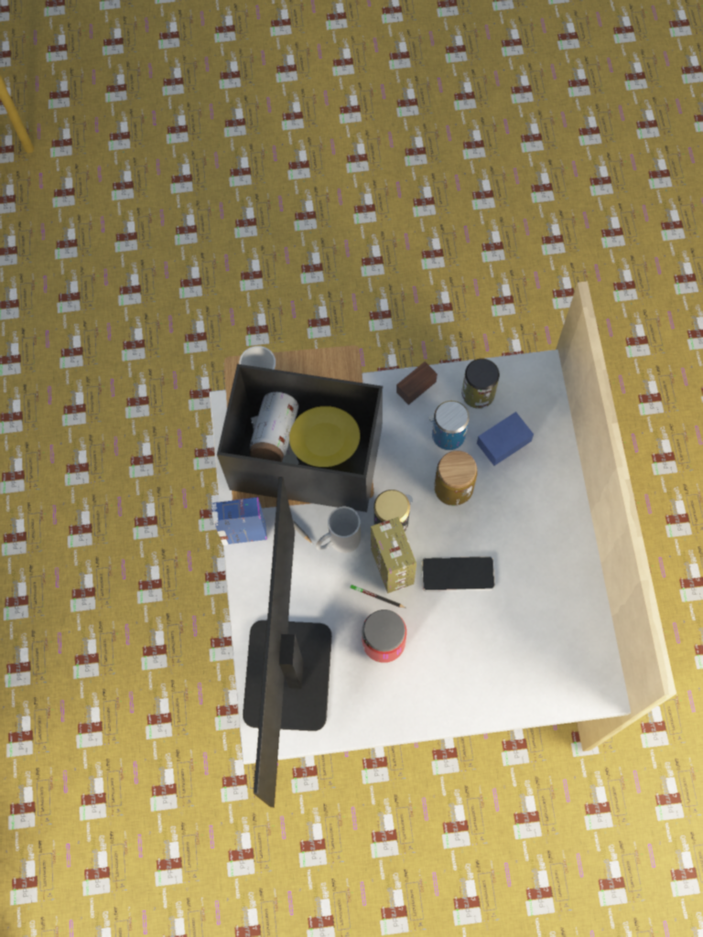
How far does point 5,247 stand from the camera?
11.350ft

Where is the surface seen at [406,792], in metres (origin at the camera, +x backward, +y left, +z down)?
(-2.919, -0.136, 0.798)

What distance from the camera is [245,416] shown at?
2.576 metres

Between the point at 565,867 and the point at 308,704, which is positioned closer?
the point at 308,704

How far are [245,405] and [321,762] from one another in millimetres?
963

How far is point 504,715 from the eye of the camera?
2381 millimetres

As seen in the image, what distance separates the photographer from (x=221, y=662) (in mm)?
3037

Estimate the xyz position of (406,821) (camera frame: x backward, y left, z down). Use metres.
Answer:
(-2.897, -0.135, 0.861)

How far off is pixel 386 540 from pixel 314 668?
12.27 inches

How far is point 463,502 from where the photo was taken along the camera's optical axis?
8.259 ft

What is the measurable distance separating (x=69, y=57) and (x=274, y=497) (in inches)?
74.61

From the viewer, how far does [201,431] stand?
325.3 centimetres

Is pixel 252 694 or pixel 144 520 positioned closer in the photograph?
pixel 252 694

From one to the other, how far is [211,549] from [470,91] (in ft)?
5.306

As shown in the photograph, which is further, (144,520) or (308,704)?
(144,520)

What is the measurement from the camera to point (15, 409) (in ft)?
10.780

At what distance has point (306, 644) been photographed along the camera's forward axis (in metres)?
2.427
